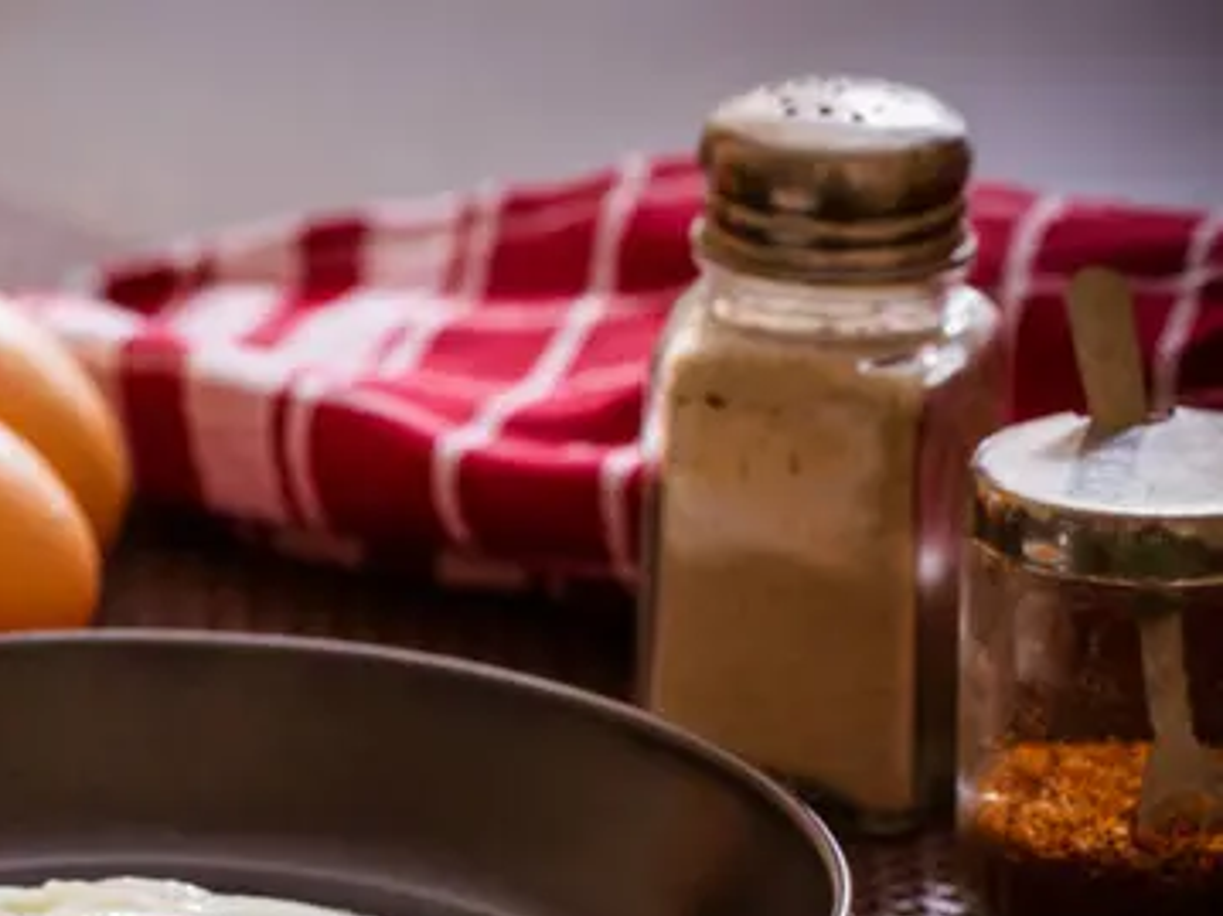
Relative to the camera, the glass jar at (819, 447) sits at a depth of 63 cm.
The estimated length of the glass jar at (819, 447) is 9 cm.
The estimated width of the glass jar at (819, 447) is 4 cm.
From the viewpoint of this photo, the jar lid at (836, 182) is 62 cm away.
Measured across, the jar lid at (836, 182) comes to 3 cm.
